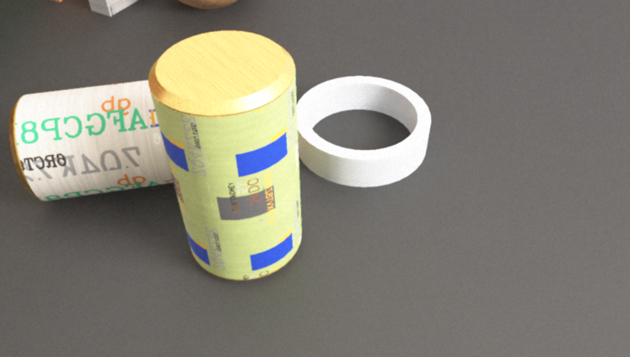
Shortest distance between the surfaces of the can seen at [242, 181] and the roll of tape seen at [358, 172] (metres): 0.04
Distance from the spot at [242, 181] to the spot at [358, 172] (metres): 0.12
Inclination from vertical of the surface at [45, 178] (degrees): 5
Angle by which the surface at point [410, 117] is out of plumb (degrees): 0
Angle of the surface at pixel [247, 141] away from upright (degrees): 0
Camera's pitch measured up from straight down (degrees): 46
